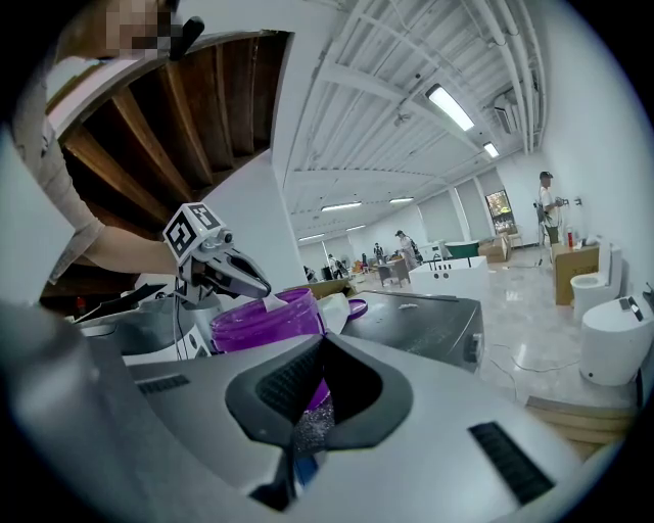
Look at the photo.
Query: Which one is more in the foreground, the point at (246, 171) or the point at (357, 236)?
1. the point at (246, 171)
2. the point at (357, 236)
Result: 1
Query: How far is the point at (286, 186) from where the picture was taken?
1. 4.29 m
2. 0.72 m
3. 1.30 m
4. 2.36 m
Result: 4
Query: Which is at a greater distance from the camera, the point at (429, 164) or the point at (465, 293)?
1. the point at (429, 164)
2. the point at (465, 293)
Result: 1
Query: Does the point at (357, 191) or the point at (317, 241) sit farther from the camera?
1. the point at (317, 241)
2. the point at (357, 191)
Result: 1
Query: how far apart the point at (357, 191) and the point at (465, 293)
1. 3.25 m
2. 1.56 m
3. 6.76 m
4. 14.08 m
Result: 1
